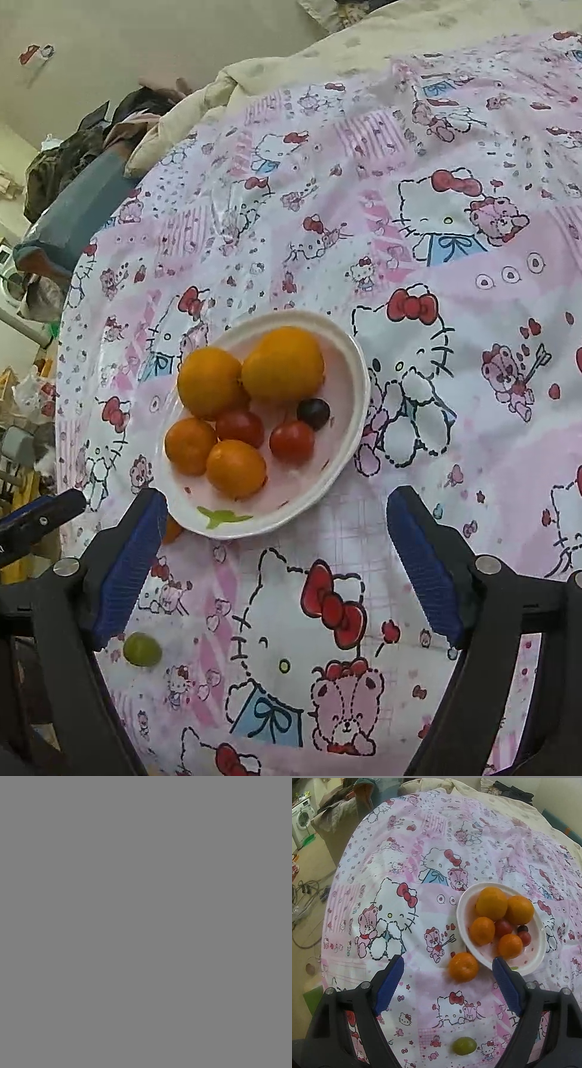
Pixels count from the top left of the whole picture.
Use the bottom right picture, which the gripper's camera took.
range to the plate at x=461, y=921	8 inches
viewer distance to the spot at pixel x=421, y=917	8 inches
the spot at pixel x=472, y=838 observed depth	14 inches
the spot at pixel x=455, y=974 depth estimate	7 inches
